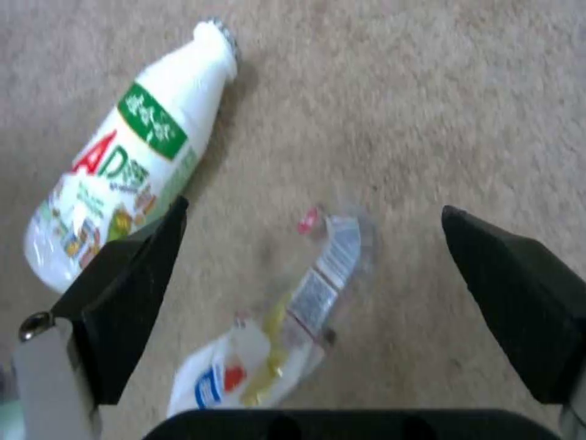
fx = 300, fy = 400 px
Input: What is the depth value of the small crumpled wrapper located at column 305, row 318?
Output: 0.161 meters
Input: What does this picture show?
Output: A white bottle with a colourful label and a crumpled plastic wrapper lie on a speckled beige-grey surface, with a gripper's black fingers on either side.
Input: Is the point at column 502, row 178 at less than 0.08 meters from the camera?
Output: no
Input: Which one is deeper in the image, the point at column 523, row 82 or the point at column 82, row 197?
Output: the point at column 523, row 82
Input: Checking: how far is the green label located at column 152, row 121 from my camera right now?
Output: 0.163 meters
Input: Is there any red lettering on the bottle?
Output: Yes, there is.
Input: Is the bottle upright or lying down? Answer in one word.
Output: Lying
